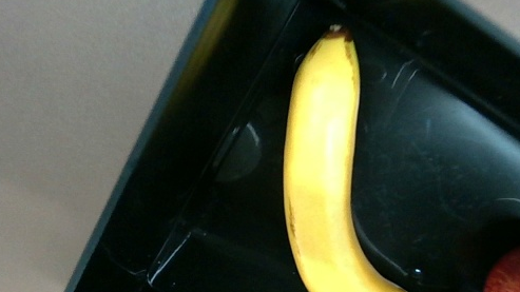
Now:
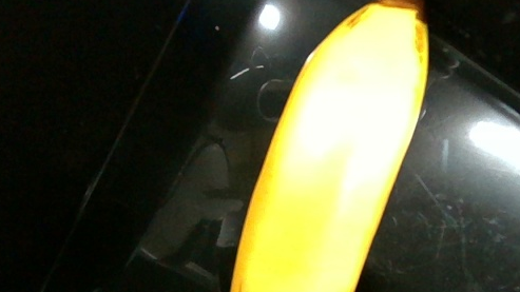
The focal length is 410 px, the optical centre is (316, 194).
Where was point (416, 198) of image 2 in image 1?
[411, 154]
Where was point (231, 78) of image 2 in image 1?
hidden
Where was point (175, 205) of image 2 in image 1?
[265, 161]
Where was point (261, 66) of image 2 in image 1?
hidden
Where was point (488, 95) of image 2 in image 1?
[453, 93]
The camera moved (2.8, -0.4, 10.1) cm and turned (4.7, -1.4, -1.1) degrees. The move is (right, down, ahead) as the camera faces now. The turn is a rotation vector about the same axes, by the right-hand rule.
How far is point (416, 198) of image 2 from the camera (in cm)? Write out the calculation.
Same point in image 1: (411, 154)
Lens distortion: small
With the camera's turn undone = (411, 154) rotated by (-4.7, 1.4, 1.1) degrees = (422, 190)
Disparity in y = 190 − 198 = -8 px, too small to triangulate
Estimated depth ≈ 14.4 cm
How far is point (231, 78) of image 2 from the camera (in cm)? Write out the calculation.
Same point in image 1: hidden, so can't triangulate
Estimated depth ≈ 14.2 cm
